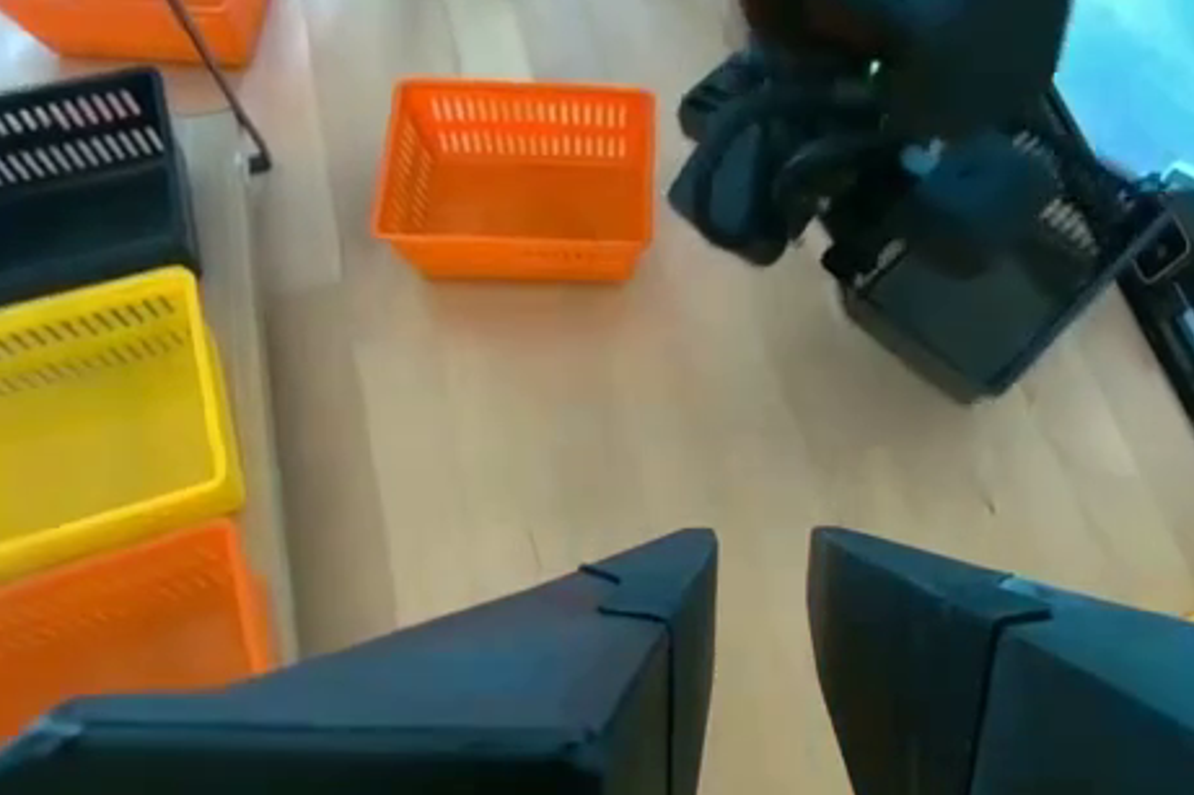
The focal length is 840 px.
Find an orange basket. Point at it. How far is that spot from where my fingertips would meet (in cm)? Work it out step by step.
Where the fingertips would meet: at (767, 570), depth ≈ 11.0 cm
Orange basket: at (516, 159), depth ≈ 54.5 cm
Forward = object depth − fingertip depth = 54.5 − 11.0 = 43.5 cm
Right of the fingertips ≈ -12.3 cm
Down from the fingertips ≈ -19.1 cm
Total distance = √(forward² + right² + down²) = √(43.5² + (-12.3)² + (-19.1)²) = 49.1 cm
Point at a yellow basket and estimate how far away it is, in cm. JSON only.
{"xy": [45, 449], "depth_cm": 41.3}
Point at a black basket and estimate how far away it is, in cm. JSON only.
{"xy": [22, 198], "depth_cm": 46.5}
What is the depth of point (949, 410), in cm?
50.4
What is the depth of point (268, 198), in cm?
52.8
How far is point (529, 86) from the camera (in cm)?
50.1
